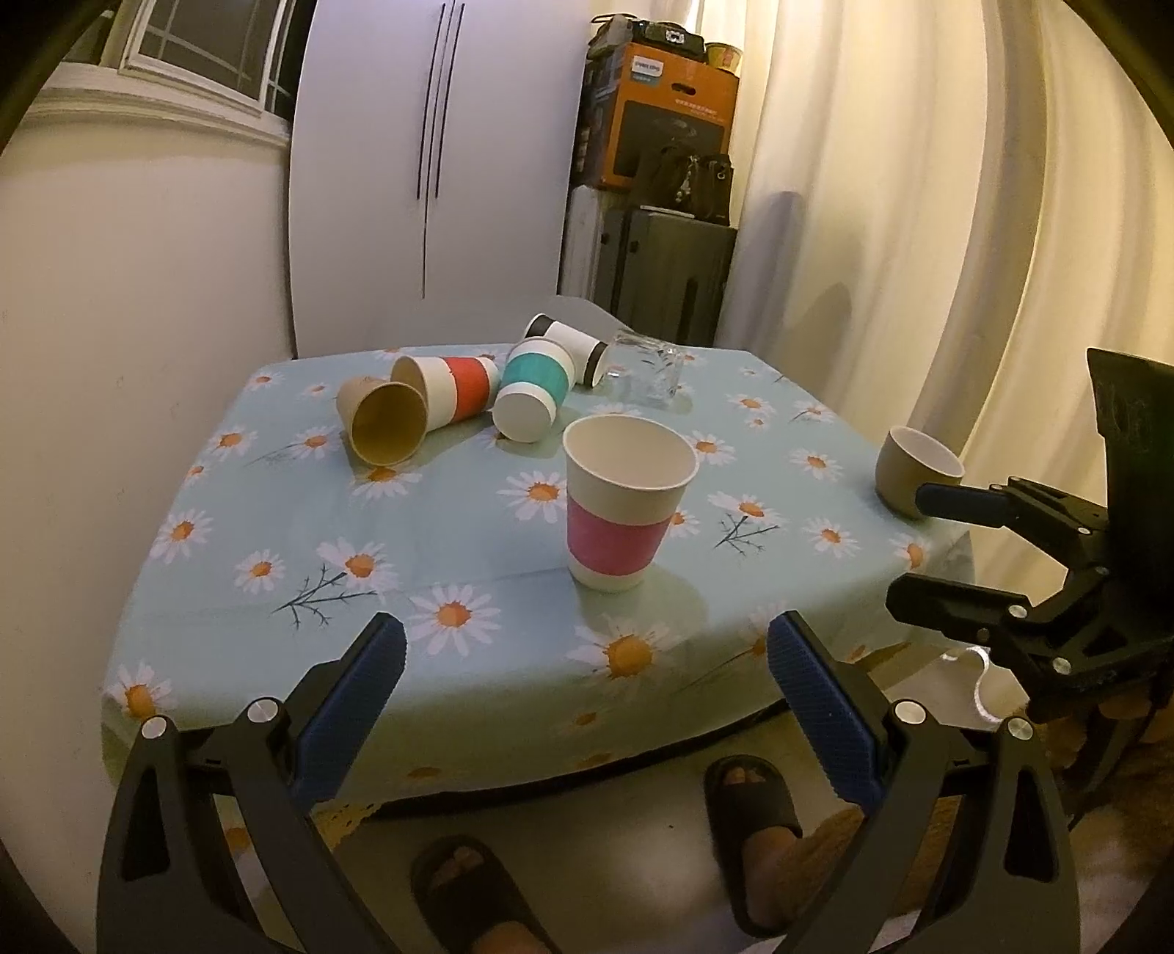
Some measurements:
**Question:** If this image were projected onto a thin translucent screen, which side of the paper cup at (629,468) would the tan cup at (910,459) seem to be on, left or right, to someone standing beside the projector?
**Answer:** right

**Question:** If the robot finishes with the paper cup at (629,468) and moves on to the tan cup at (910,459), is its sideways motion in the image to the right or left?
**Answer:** right

